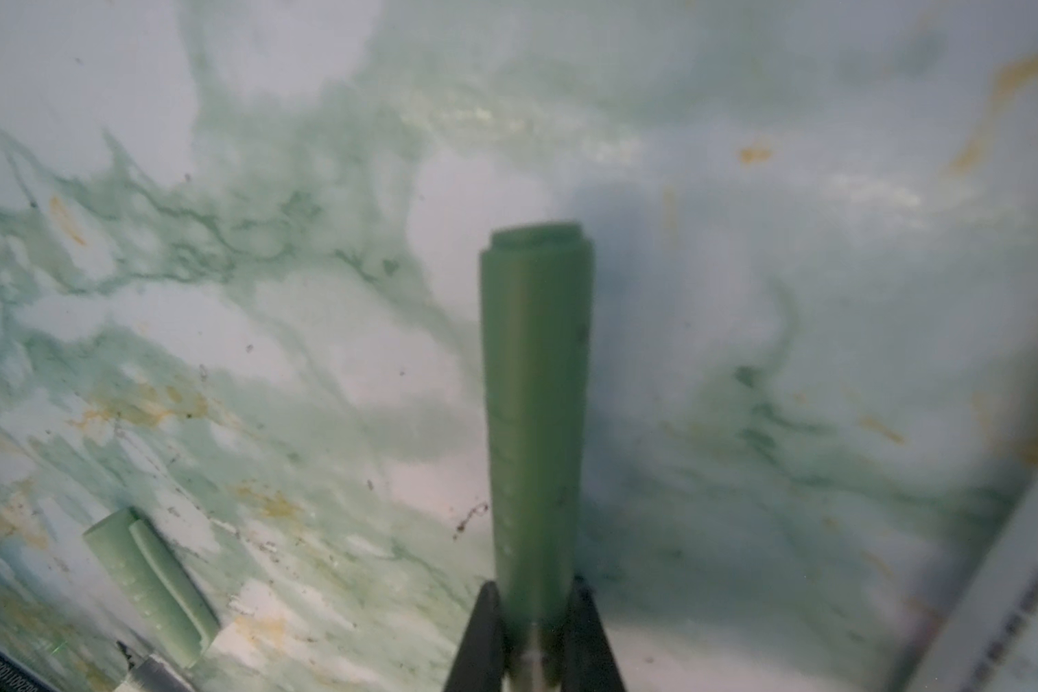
The length of the matching pale green pen cap @ (124, 541) is about six centimetres.
